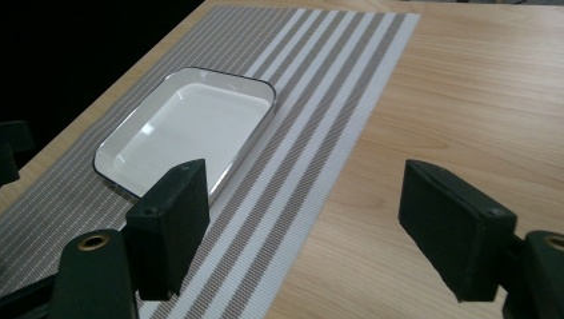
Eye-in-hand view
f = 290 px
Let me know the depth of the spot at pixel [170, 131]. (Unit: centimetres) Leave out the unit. 30.6
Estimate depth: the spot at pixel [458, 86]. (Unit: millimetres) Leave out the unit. 240
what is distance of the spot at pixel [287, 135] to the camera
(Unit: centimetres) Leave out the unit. 25.8
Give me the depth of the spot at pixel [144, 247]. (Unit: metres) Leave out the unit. 0.066
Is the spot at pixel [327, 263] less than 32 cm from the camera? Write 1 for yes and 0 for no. 1
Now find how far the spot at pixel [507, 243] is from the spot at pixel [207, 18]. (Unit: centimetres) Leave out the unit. 46.1
